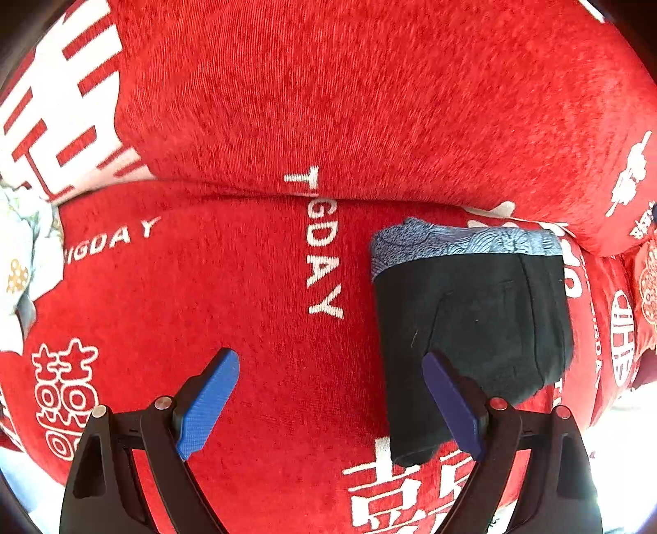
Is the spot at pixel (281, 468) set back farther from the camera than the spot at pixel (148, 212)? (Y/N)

N

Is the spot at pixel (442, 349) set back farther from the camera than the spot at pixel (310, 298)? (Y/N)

N

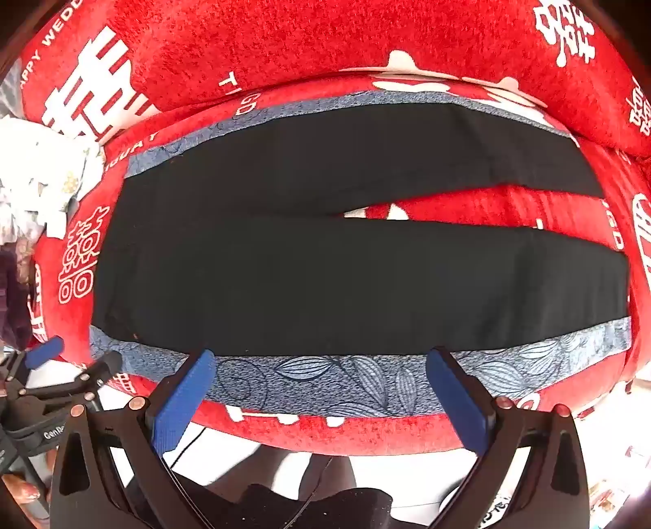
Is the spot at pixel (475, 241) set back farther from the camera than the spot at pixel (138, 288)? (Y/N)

N

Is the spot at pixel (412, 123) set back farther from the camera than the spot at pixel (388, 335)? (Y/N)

Y

